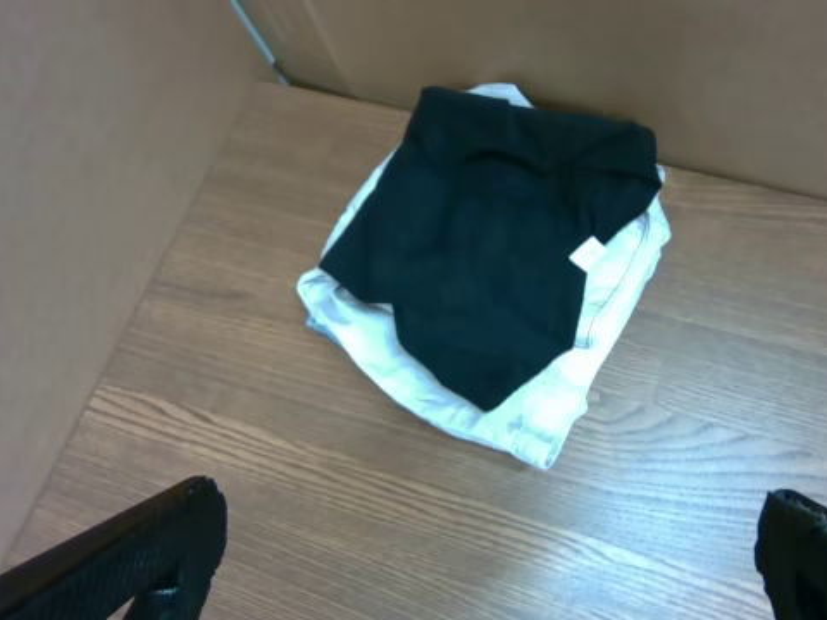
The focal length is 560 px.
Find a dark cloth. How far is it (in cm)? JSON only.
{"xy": [514, 181], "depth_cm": 47.9}
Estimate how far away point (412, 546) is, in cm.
47.9
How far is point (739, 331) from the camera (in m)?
0.53
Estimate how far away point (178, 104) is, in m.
0.56
